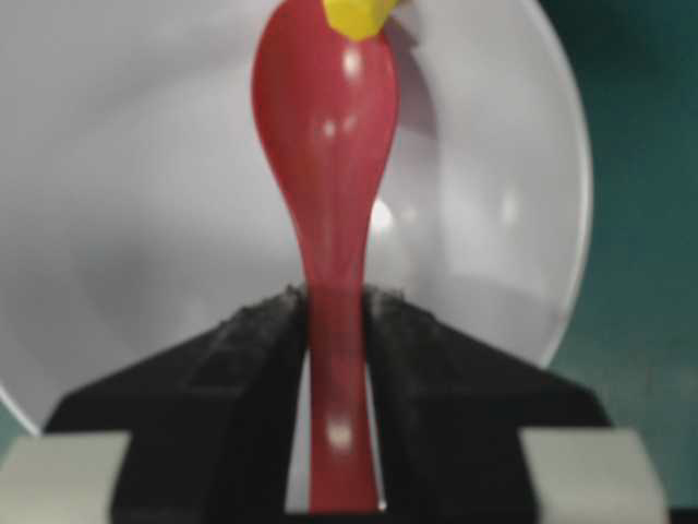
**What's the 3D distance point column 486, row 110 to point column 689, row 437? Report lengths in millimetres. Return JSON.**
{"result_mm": 140}

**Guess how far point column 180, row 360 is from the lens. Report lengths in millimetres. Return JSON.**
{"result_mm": 105}

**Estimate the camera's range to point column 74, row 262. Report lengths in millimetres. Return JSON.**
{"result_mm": 207}

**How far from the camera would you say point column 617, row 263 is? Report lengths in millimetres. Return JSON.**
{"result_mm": 219}

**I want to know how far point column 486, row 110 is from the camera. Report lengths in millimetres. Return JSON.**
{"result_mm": 160}

